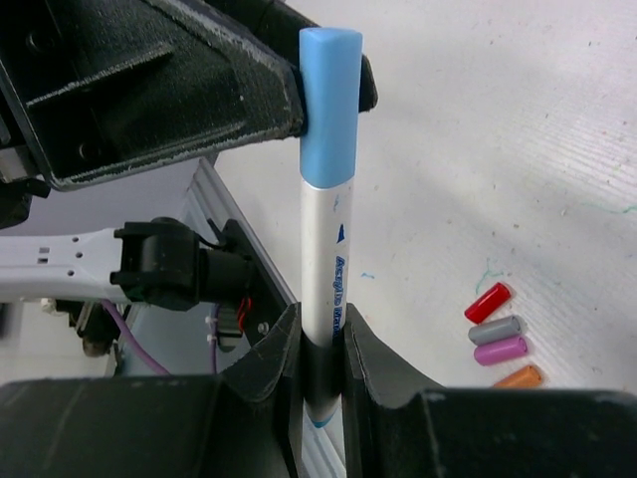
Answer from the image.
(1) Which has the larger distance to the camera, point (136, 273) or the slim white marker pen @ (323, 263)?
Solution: point (136, 273)
